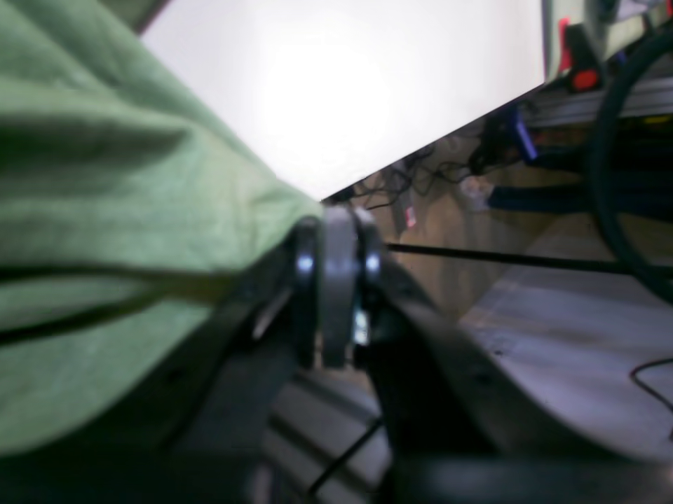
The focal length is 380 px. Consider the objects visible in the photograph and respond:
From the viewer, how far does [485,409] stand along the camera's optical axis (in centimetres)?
5.7

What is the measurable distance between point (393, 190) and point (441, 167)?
0.901ft

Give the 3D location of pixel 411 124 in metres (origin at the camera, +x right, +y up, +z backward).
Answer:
(0.054, 0.092, -0.277)

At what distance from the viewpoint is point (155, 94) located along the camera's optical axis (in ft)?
0.432

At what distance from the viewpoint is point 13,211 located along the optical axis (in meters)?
0.112

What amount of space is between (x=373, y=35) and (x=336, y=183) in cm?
9.8

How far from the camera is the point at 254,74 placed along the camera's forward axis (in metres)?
0.192

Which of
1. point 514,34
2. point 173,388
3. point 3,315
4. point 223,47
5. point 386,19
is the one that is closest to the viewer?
point 173,388

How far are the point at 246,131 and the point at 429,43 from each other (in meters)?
0.169

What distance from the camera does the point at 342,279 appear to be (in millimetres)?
96

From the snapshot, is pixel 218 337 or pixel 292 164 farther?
pixel 292 164

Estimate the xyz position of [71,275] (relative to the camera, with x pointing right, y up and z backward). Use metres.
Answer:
(-0.087, -0.008, -0.122)

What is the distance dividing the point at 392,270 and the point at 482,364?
1.36 inches

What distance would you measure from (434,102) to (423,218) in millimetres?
1150

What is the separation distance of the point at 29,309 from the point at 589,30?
625mm

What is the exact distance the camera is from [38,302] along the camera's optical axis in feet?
0.391

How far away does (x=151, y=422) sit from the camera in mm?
53

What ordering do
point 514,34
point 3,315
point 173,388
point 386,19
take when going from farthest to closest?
point 514,34, point 386,19, point 3,315, point 173,388

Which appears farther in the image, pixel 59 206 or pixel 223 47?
pixel 223 47

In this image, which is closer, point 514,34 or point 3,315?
point 3,315

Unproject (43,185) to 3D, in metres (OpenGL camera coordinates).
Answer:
(-0.090, 0.021, -0.114)

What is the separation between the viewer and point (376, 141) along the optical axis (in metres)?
0.255

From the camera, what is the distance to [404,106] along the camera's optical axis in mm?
269
